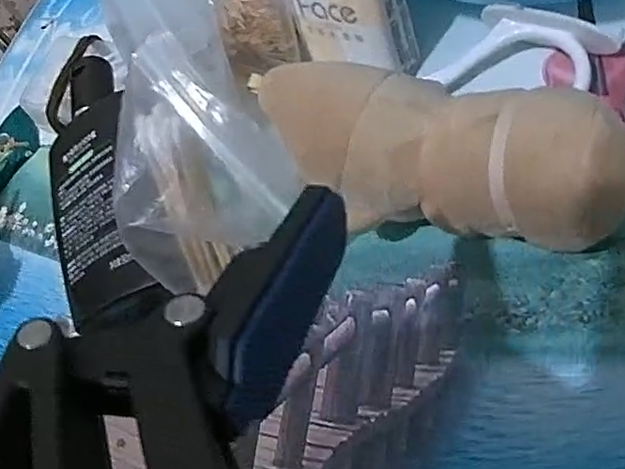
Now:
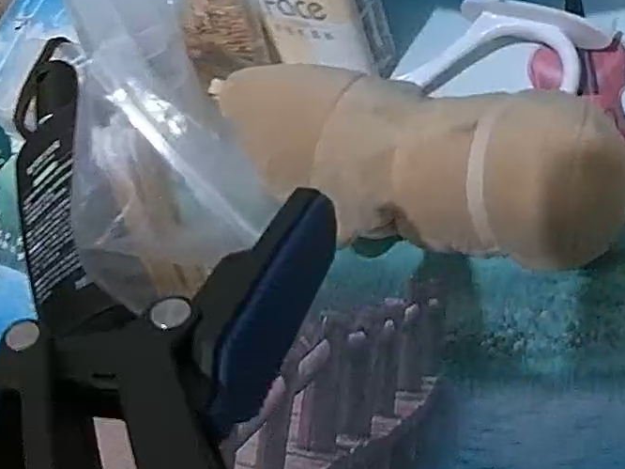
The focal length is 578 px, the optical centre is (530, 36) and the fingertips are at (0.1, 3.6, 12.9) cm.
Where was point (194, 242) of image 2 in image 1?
[230, 223]
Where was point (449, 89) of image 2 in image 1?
[471, 88]
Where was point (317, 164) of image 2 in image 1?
[351, 152]
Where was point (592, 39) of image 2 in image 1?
[602, 45]
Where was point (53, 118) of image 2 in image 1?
[90, 110]
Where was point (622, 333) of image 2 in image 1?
out of view
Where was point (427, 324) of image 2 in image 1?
[446, 303]
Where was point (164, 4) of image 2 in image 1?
[204, 4]
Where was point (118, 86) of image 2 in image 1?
[163, 78]
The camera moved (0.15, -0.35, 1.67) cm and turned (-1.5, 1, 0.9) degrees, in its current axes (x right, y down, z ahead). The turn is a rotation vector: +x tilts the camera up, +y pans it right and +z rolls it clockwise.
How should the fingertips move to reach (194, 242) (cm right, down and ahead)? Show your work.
Same point in image 1: (230, 223)
Lens distortion: too large to triangulate
Depth by eye ≈ 13.0 cm
Right of the camera ≈ -9.1 cm
Down from the camera ≈ 5.6 cm
Offset = (right, down, depth) - fingertips = (-9.1, 5.6, 13.0) - (0.1, 3.6, 12.9) = (-9.2, 2.0, 0.1) cm
Is that point where the fingertips would close? no
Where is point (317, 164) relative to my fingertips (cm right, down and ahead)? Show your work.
Same point in image 1: (351, 152)
Lens distortion: too large to triangulate
Depth by eye ≈ 13.6 cm
Right of the camera ≈ -5.4 cm
Down from the camera ≈ 3.2 cm
Offset = (right, down, depth) - fingertips = (-5.4, 3.2, 13.6) - (0.1, 3.6, 12.9) = (-5.5, -0.4, 0.7) cm
Is that point where the fingertips would close? no
